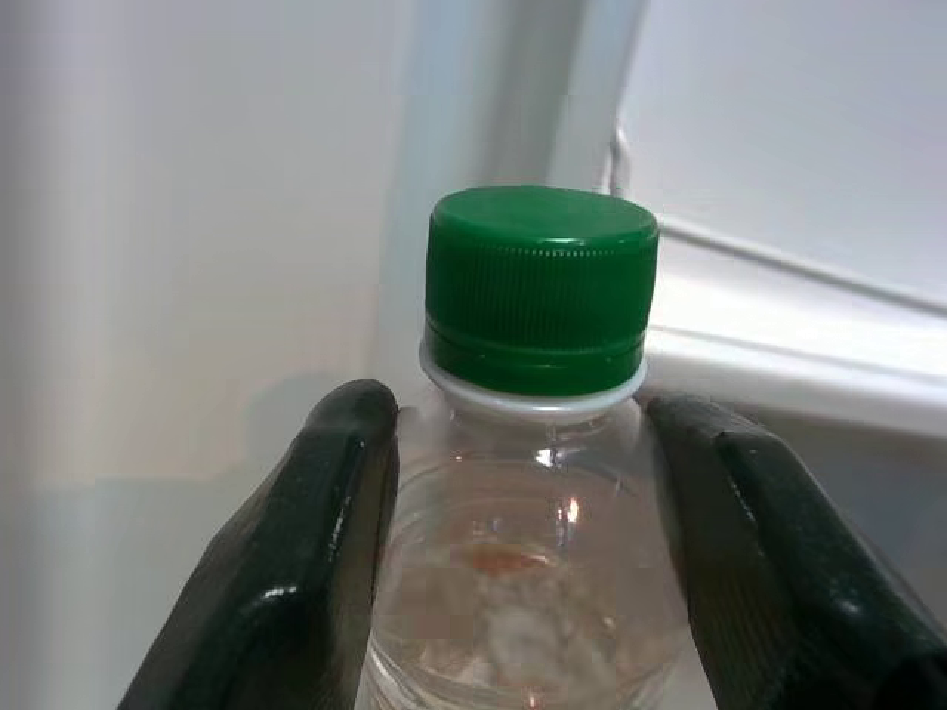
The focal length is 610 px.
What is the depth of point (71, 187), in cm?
14.5
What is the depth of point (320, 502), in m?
0.06
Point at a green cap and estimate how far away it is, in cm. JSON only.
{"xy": [542, 286], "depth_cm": 6.8}
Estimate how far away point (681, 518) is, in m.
0.08
